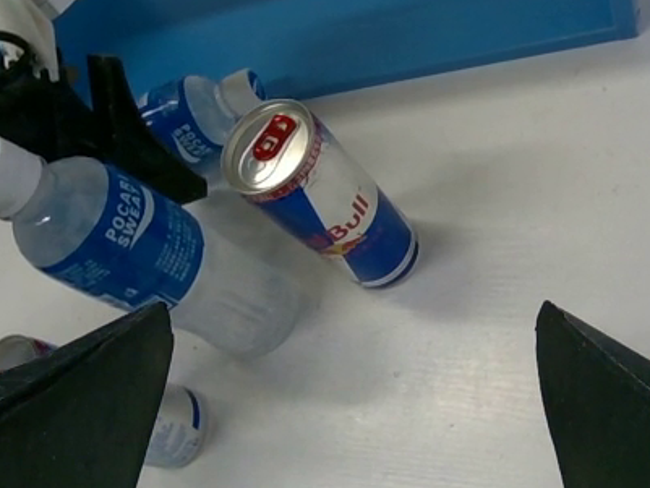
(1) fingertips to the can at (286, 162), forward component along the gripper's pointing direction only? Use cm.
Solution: 13.5 cm forward.
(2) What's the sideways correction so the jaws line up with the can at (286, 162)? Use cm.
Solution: 3.6 cm to the left, more or less.
